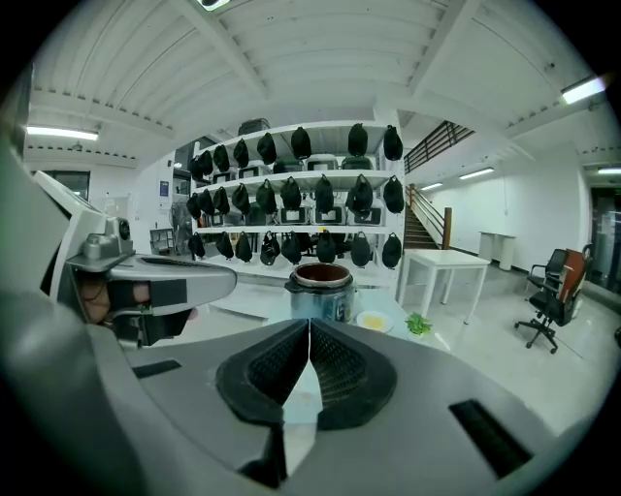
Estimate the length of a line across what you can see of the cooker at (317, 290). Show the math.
True size ~ 24.3 cm
Opposite edges: (285, 288), (354, 294)
Apparent size = sqrt((354 - 285)**2 + (294 - 288)**2) = 69 px
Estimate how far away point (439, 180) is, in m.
3.408
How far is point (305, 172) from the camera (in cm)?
104.7
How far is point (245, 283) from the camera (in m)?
2.060
